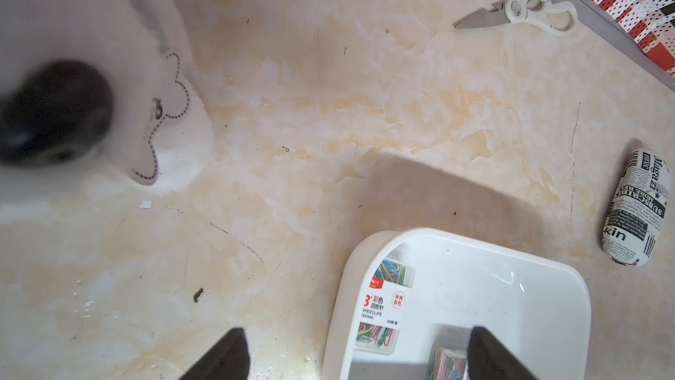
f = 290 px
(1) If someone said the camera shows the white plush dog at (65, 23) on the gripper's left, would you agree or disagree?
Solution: agree
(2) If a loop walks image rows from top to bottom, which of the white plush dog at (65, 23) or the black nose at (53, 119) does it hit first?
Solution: the white plush dog
